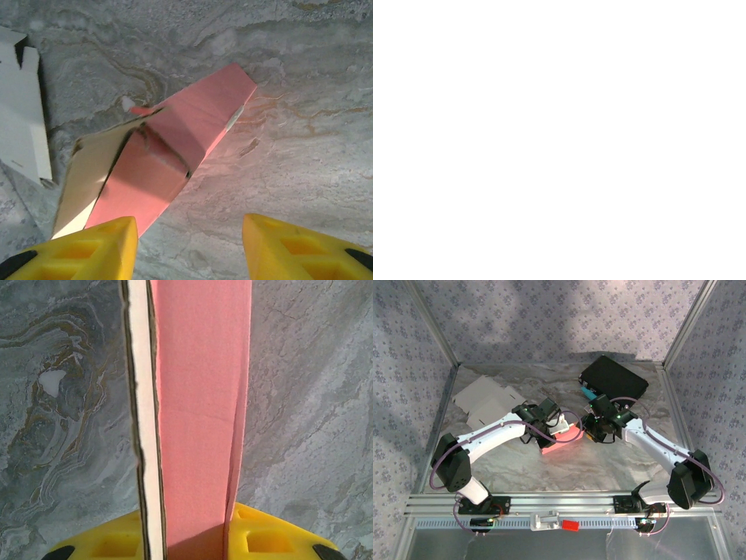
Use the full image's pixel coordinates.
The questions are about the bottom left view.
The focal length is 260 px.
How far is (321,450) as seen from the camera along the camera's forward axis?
7.80 inches

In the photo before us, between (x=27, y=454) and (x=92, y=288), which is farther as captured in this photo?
(x=27, y=454)

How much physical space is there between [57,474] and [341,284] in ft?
0.83

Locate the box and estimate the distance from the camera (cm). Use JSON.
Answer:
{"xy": [198, 380], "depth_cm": 6.3}

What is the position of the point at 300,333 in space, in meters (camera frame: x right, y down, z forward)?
(0.081, -0.062, 0.184)

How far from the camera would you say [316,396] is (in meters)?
0.19

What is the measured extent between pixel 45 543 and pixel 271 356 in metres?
0.24

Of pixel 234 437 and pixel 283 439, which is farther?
pixel 283 439

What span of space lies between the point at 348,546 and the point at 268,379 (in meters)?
0.15

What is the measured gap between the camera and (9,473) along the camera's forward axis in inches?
8.25

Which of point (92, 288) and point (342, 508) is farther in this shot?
point (342, 508)

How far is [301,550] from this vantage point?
0.06 metres

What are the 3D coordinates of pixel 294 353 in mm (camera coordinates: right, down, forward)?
(78, -47, 187)

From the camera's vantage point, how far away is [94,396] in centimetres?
19.7

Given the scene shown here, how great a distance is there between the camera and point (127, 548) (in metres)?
0.06

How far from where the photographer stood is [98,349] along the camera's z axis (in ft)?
0.63

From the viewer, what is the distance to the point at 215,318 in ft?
0.20

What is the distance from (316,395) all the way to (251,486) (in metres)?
0.08
